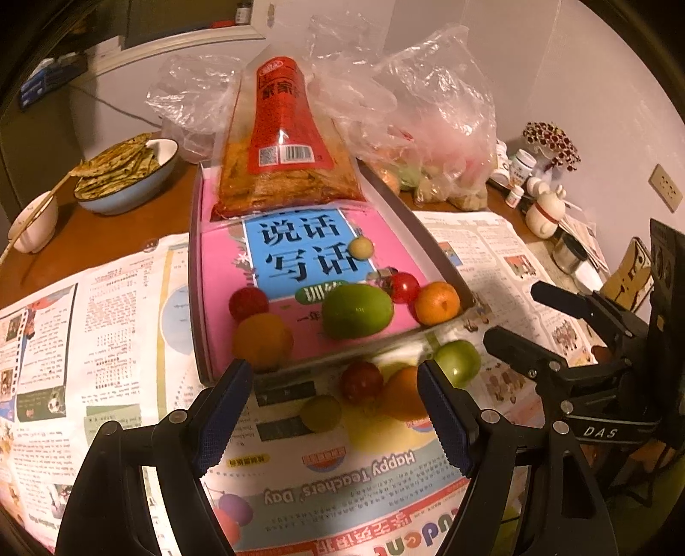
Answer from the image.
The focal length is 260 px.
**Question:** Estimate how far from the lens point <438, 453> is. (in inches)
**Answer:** Approximately 6.5 inches

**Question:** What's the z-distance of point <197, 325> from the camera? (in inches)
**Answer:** Approximately 6.5 inches

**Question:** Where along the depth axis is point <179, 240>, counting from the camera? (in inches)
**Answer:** Approximately 10.0 inches

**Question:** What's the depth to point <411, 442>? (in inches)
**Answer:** Approximately 6.7 inches

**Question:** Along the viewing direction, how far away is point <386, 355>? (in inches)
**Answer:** Approximately 8.3 inches

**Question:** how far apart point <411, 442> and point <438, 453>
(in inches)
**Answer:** Approximately 1.0 inches

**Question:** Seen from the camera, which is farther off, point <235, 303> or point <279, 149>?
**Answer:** Point <279, 149>

